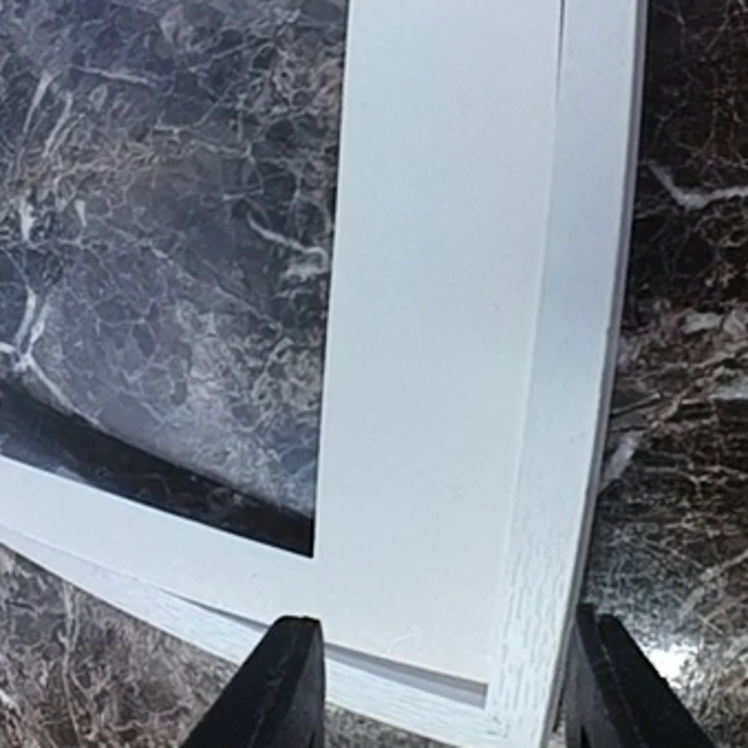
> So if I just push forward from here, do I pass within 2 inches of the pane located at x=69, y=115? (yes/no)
No
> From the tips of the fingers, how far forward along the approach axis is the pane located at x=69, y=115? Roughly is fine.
Approximately 6 inches
